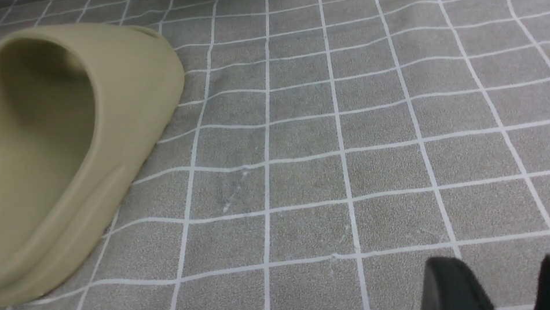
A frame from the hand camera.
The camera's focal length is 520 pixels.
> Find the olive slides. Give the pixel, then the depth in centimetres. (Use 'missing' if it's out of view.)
(47, 147), 37.5 centimeters
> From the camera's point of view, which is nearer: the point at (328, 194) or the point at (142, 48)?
point at (328, 194)
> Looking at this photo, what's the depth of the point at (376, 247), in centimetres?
28.9
